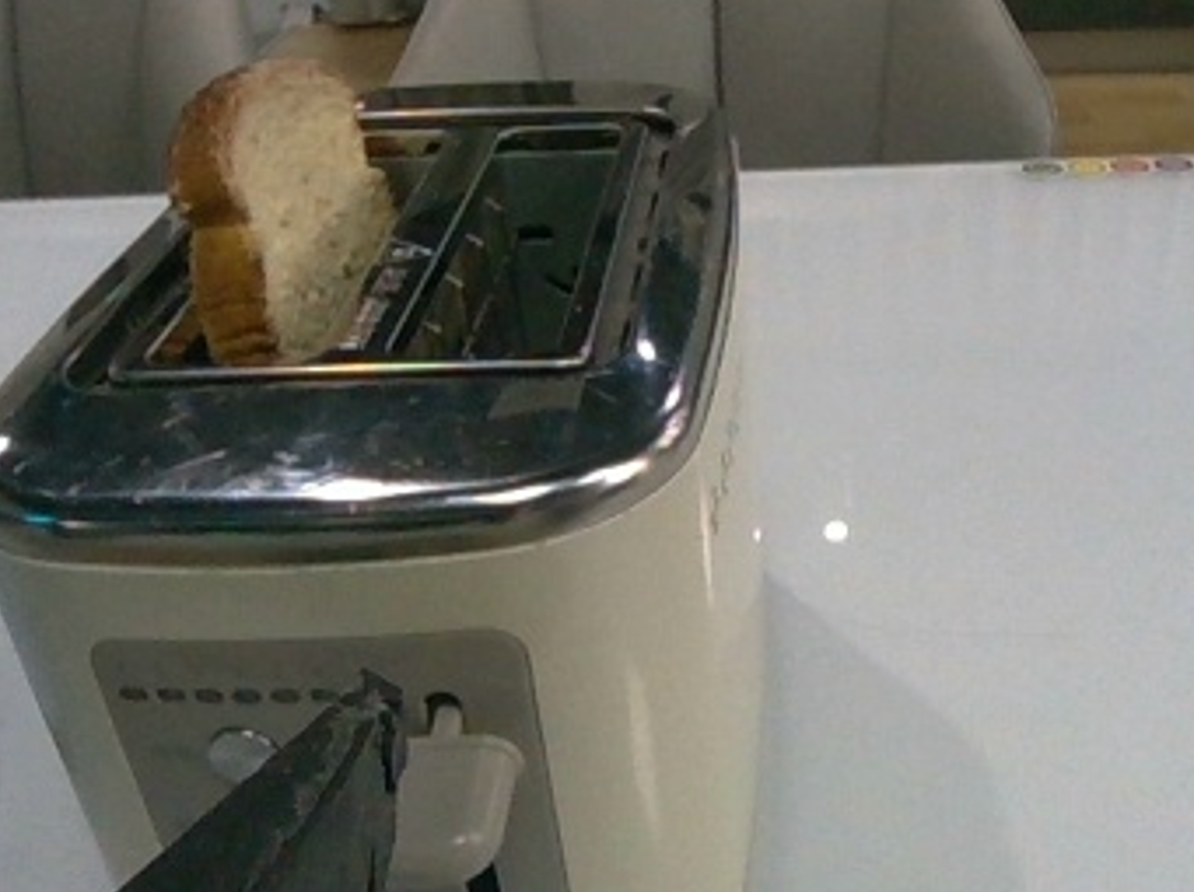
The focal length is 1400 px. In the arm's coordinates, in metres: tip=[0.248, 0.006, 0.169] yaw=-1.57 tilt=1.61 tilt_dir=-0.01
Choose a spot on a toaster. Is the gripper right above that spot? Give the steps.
Toaster: pixel (484, 508)
Going straight down, the gripper lands: below the picture
Offset right in the picture ≈ -0.067 m
Offset up in the picture ≈ 0.135 m
Picture right, in the arm's axes = (cos(yaw), sin(yaw)) = (cos(-1.57), sin(-1.57)) = (0.001, -1.000)
Picture up, in the arm's axes = (-sin(yaw), cos(yaw)) = (1.000, 0.001)
Move = offset right * picture right + offset up * picture up = -0.067 * (0.001, -1.000) + 0.135 * (1.000, 0.001) = (0.135, 0.067) m
Target = tip + move = (0.248, 0.006) + (0.135, 0.067) = (0.383, 0.073) m
Distance to move = sqrt(0.135^2 + 0.067^2) = 0.151 m
Lined up (within 0.02 m)? 0.151 >= 0.02, so no
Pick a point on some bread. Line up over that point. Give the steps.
Bread: pixel (281, 194)
Going straight down, the gripper lands: below the picture
Offset right in the picture ≈ -0.138 m
Offset up in the picture ≈ 0.248 m
Picture right, in the arm's axes = (cos(yaw), sin(yaw)) = (cos(-1.57), sin(-1.57)) = (0.001, -1.000)
Picture up, in the arm's axes = (-sin(yaw), cos(yaw)) = (1.000, 0.001)
Move = offset right * picture right + offset up * picture up = -0.138 * (0.001, -1.000) + 0.248 * (1.000, 0.001) = (0.248, 0.138) m
Target = tip + move = (0.248, 0.006) + (0.248, 0.138) = (0.496, 0.144) m
Distance to move = sqrt(0.248^2 + 0.138^2) = 0.284 m
Lined up before the move (within 0.02 m)? 0.284 >= 0.02, so no
